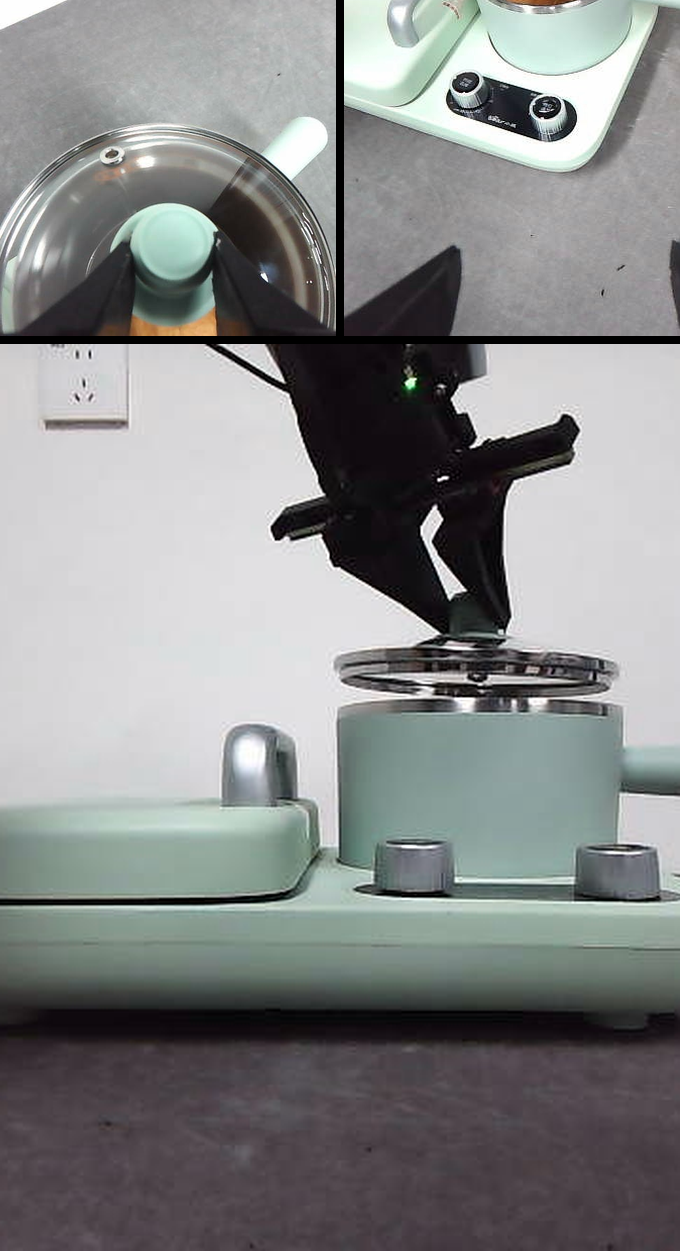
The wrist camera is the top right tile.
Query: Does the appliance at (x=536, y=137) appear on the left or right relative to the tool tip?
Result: left
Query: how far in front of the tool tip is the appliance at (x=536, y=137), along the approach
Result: 0.29m
